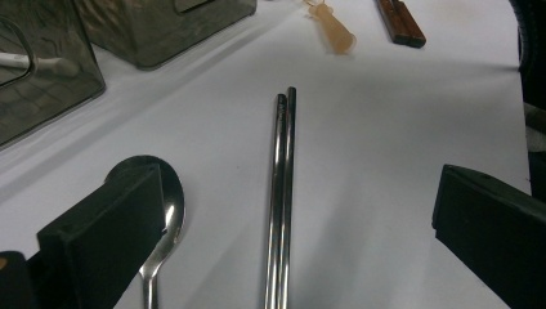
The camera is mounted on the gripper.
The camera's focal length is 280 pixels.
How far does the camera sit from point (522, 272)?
6.0 cm
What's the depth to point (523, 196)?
6.5 cm
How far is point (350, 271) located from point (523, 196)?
8.5 cm
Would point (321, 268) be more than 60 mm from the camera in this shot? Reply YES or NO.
YES
